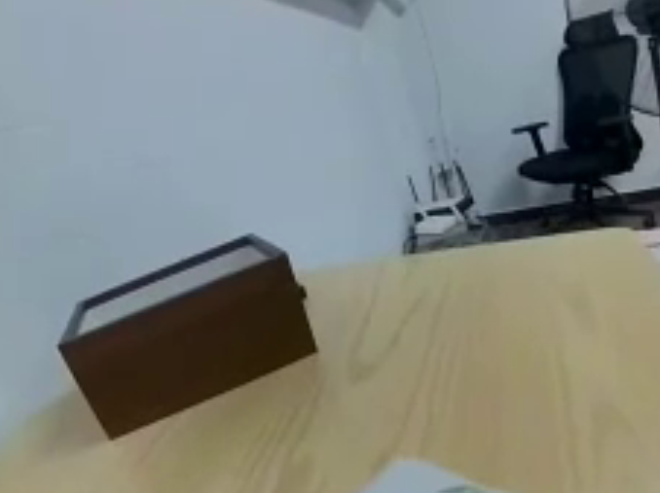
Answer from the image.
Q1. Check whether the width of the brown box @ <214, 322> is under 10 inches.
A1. Yep.

